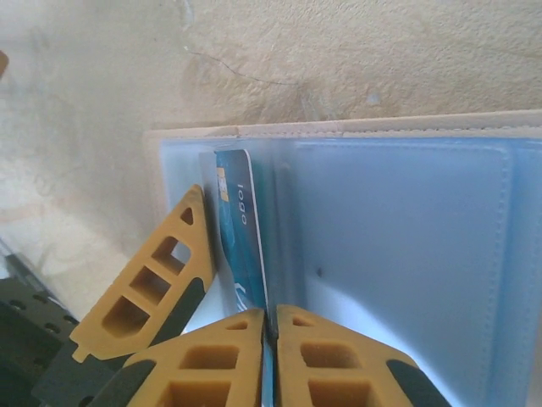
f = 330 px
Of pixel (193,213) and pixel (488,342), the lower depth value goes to pixel (488,342).
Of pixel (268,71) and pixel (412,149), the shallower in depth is pixel (412,149).
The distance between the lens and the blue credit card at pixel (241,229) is 10.0cm.
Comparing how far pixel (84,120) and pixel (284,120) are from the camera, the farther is pixel (84,120).
